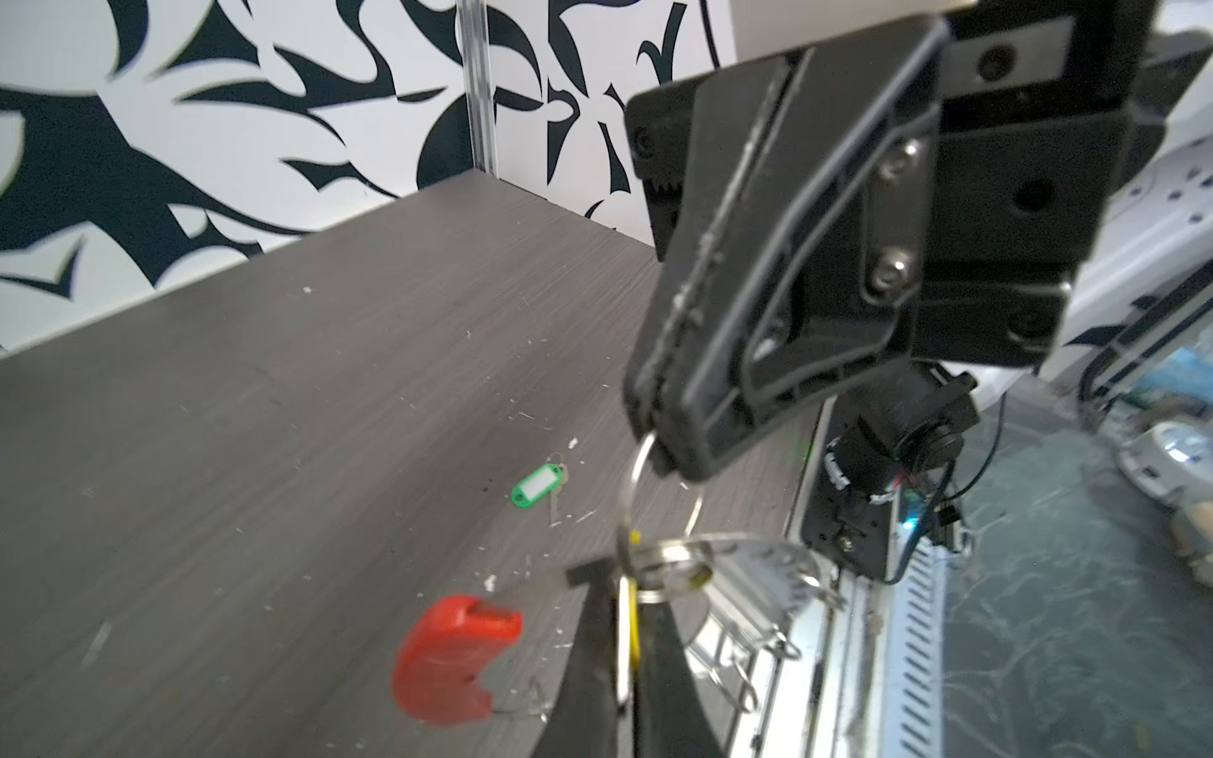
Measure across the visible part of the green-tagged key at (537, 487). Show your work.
Real size ≈ 5.3 cm
Edges: (514, 504), (565, 468)
Size in pixels = sqrt((565 - 514)^2 + (504 - 468)^2) = 62 px
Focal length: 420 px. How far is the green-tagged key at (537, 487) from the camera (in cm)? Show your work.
Distance = focal length * real size / size in pixels = 420 * 5.3 / 62 = 35.9 cm
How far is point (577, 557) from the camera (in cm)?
34.6
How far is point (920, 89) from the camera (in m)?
0.07
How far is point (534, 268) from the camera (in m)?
0.62
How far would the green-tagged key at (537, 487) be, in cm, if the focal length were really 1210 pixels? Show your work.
Distance = focal length * real size / size in pixels = 1210 * 5.3 / 62 = 103.4 cm
